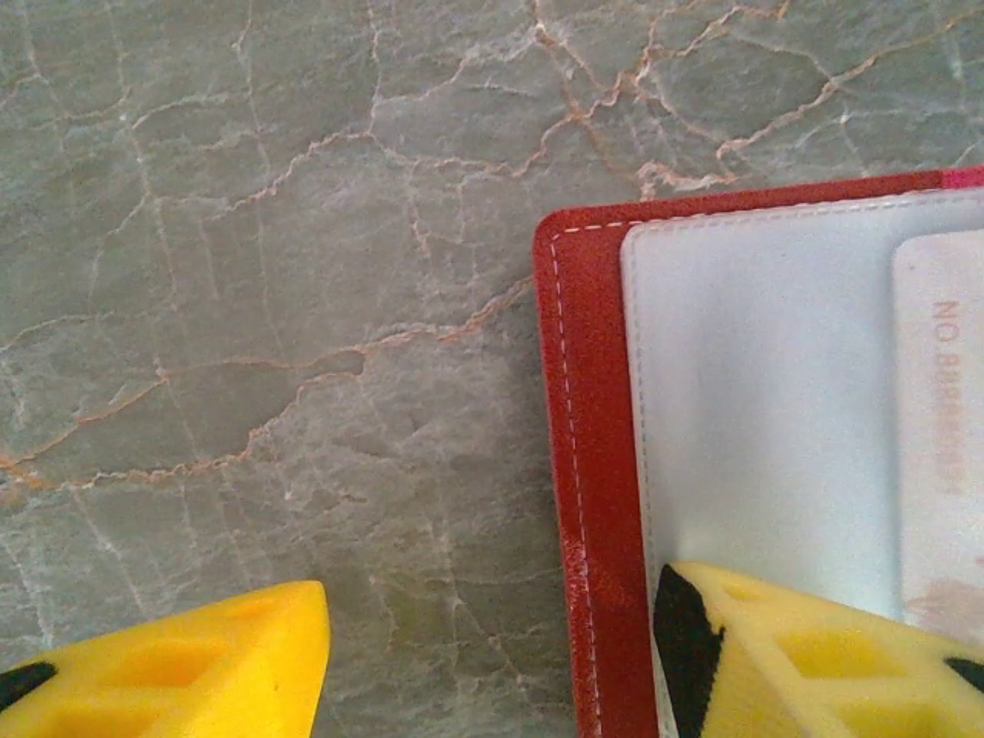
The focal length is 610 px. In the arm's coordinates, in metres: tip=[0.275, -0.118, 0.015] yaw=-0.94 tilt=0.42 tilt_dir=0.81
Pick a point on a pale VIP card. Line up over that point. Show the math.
Pale VIP card: pixel (938, 268)
Where the gripper would land: (496, 576)
Error right in the picture ~ 0.063 m
Error up in the picture ~ 0.048 m
Picture right, in the arm's axes = (cos(yaw), sin(yaw)) = (cos(-0.94), sin(-0.94)) = (0.590, -0.808)
Picture up, in the arm's axes = (-sin(yaw), cos(yaw)) = (0.808, 0.590)
Move = error right * picture right + error up * picture up = 0.063 * (0.590, -0.808) + 0.048 * (0.808, 0.590) = (0.076, -0.023) m
Target = tip + move = (0.275, -0.118) + (0.076, -0.023) = (0.351, -0.141) m
Distance to move = sqrt(0.076**2 + (-0.023)**2) = 0.079 m
Already lined up (within 0.02 m)? 0.079 >= 0.02, so no
